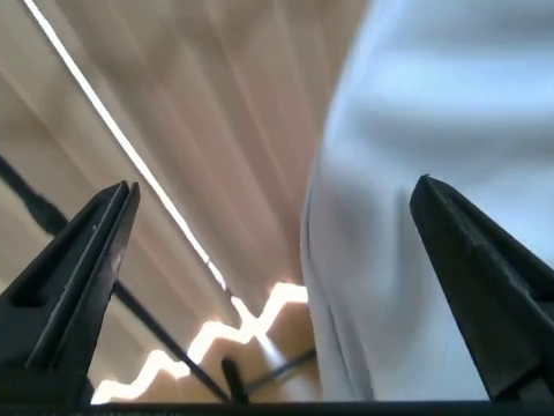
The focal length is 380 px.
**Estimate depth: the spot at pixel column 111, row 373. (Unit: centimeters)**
Looks like 109.3 cm.

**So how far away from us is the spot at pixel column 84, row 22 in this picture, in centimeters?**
I'd estimate 58.8 cm.

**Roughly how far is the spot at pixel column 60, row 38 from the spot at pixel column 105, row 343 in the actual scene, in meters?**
About 0.814 m.

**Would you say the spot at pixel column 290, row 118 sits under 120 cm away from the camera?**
Yes

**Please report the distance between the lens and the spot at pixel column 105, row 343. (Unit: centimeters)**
The spot at pixel column 105, row 343 sits about 103.1 cm away.

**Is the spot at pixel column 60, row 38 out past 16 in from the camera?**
Yes

